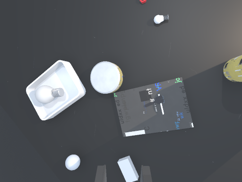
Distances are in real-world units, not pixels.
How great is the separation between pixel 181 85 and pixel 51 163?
47.4cm

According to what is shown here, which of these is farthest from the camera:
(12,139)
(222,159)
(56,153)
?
(12,139)

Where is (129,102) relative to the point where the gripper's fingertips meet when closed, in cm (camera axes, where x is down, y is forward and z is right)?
(-3.0, 29.6, 2.0)

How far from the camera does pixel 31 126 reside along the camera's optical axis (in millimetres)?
524

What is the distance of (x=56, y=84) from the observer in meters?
0.48

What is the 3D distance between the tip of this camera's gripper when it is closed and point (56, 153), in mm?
462

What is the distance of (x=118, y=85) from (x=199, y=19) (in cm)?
24.8

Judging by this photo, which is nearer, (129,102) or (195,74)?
(195,74)

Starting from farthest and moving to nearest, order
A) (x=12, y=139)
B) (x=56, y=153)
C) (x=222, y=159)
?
(x=12, y=139) → (x=56, y=153) → (x=222, y=159)

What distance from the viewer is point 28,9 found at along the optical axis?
0.50 m

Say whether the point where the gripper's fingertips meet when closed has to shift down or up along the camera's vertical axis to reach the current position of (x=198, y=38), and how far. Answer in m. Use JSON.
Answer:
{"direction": "up", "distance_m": 0.183}

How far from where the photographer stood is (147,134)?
409 mm

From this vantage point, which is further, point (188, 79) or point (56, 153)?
point (56, 153)

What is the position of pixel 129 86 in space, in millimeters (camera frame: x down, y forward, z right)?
(-12, 417, 24)

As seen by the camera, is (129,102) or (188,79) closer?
(188,79)

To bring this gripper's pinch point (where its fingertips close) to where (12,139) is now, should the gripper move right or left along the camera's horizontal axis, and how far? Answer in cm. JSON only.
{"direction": "left", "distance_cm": 108.8}

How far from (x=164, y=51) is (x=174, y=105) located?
13.7 cm

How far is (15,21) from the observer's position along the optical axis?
52.1cm

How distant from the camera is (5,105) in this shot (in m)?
0.55

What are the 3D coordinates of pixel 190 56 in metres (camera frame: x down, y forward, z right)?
(-0.083, 0.369, 0.168)

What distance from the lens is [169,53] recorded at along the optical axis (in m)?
0.38

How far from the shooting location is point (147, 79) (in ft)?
1.32

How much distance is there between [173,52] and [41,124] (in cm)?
46.5

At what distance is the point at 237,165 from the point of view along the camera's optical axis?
352mm

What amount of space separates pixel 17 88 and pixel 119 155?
0.42 meters

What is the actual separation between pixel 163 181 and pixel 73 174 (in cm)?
27.5

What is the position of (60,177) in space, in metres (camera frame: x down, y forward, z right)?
(0.279, 0.498, -0.198)
